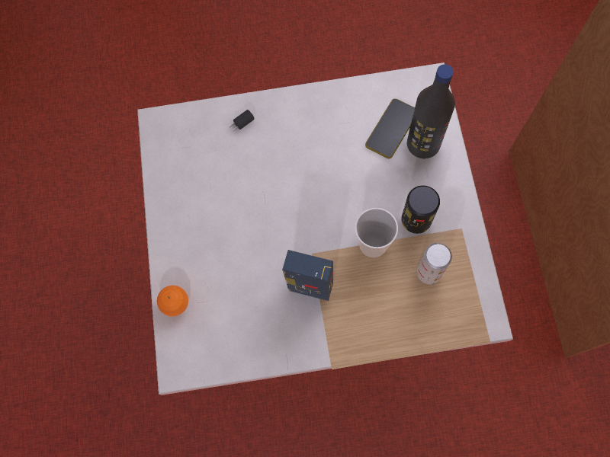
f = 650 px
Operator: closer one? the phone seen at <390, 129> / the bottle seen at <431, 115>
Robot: The bottle.
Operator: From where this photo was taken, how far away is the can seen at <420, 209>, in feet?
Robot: 4.3 feet.
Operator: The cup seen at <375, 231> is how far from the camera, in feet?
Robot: 4.6 feet.
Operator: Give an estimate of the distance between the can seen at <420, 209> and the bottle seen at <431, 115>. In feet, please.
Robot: 0.6 feet.
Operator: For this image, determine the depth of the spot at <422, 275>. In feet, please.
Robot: 4.4 feet.
